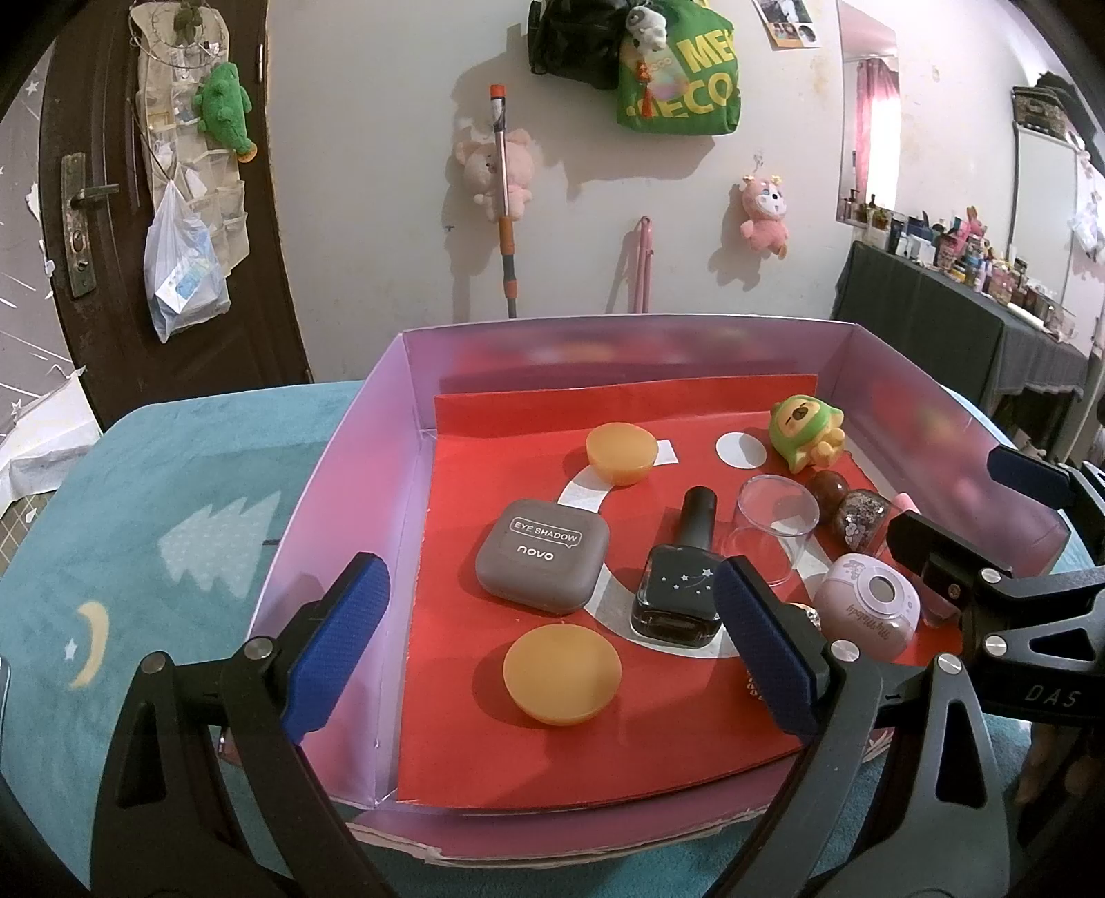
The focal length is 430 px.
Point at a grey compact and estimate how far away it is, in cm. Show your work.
Pixel: (543, 556)
Edges: (487, 537), (600, 571)
Apparent span = sqrt((600 - 487)**2 + (571 - 537)**2) = 118 px
Actual span ~ 4.7 cm
Depth = focal length * actual span / apparent span = 430 * 4.7 / 118 = 17.1 cm
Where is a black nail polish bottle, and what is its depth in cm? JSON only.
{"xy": [673, 609], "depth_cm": 13.6}
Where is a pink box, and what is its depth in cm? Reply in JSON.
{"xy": [362, 500], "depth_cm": 15.7}
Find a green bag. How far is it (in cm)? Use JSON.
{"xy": [692, 94], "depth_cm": 70.8}
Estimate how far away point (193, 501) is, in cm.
20.6
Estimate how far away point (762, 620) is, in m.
0.079
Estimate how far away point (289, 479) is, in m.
0.225
